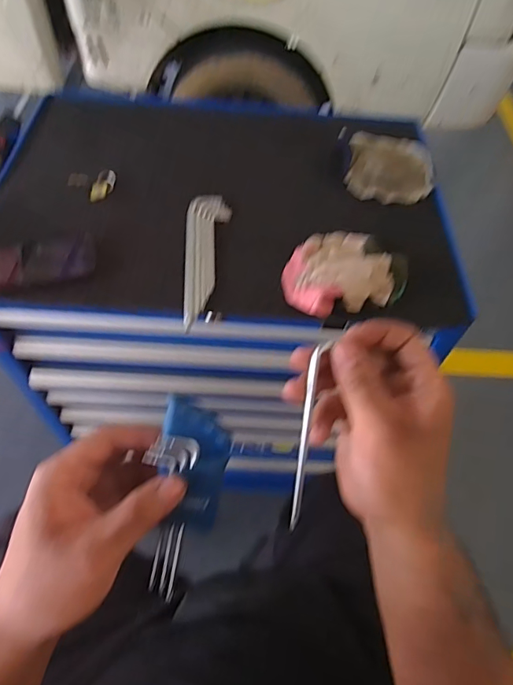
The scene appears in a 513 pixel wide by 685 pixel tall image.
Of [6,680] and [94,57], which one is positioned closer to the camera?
[6,680]

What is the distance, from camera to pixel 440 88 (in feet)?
5.808

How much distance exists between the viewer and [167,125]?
729mm

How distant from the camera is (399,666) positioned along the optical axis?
1.042 feet

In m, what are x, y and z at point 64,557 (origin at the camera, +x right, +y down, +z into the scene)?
(-0.102, 0.115, 0.244)

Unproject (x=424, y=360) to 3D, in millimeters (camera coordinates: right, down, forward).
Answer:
(103, 11, 281)

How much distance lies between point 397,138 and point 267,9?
3.881 feet

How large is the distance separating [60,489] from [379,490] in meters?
0.183

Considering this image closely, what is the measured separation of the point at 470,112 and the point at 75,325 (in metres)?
1.872

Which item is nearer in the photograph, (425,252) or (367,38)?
(425,252)

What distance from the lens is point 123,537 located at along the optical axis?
251mm

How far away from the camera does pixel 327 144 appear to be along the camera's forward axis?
2.392ft

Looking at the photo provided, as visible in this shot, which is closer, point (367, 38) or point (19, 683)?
point (19, 683)

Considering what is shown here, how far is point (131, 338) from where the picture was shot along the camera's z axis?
751 millimetres

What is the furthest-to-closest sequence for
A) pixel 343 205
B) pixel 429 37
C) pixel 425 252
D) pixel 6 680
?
pixel 429 37 → pixel 343 205 → pixel 425 252 → pixel 6 680

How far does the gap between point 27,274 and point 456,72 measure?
6.027 ft

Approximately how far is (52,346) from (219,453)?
533 millimetres

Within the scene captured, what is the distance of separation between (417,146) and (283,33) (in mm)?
1207

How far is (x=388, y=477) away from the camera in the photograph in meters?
0.257

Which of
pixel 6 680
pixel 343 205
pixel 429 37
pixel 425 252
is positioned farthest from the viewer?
pixel 429 37

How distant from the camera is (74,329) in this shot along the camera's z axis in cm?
70.7

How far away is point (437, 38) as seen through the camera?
1661 millimetres

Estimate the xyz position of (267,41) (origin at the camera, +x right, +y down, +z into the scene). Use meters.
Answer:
(0.040, -1.144, 1.732)
